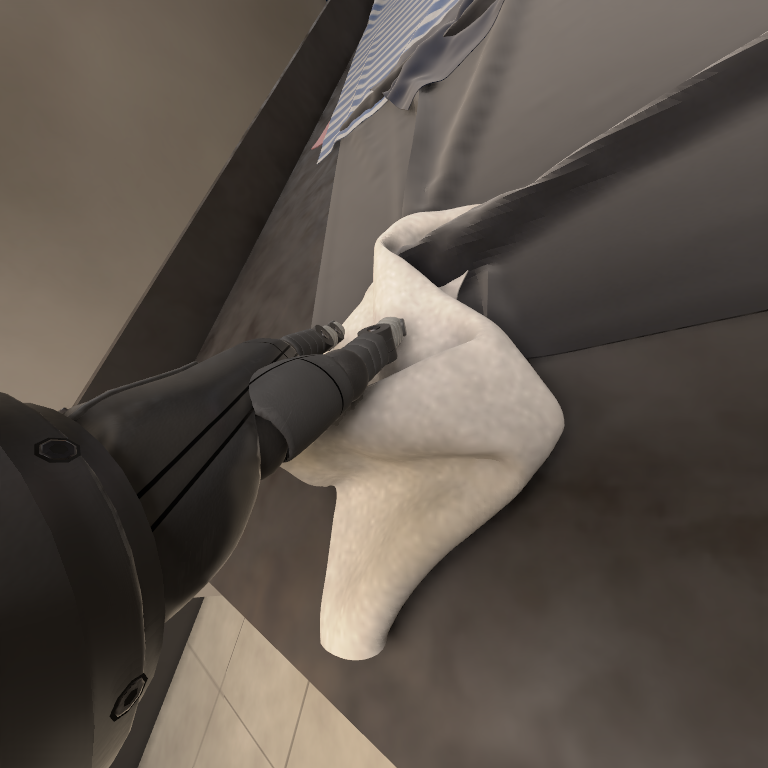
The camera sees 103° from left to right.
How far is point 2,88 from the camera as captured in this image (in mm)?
471

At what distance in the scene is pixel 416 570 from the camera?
0.110 meters

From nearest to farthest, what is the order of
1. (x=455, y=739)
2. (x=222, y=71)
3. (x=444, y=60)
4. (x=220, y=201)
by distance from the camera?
(x=455, y=739), (x=444, y=60), (x=220, y=201), (x=222, y=71)

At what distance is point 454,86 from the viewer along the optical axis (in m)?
0.289

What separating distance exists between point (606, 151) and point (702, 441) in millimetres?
132

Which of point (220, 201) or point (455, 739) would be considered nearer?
point (455, 739)

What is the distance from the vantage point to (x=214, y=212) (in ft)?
1.420

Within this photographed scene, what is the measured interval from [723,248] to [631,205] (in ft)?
0.138

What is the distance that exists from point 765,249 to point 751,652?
0.117m

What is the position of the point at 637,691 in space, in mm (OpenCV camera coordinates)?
(65, 79, 78)

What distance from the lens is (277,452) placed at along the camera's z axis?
0.245 feet

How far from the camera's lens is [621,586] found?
3.44 inches

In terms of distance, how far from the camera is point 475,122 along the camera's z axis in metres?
0.230

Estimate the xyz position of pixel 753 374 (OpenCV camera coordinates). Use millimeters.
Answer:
(109, -3, 90)

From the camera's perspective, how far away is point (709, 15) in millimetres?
151

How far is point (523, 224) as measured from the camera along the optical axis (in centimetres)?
15.8

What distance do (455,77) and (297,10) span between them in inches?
41.08

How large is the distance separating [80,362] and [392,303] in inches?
25.74

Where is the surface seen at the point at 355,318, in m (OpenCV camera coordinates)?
(-0.021, -0.048, 0.221)

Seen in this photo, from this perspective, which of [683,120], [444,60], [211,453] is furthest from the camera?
[444,60]

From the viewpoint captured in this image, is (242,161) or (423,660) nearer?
(423,660)

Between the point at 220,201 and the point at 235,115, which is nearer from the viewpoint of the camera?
the point at 220,201

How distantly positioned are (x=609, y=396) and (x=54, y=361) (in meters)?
0.748
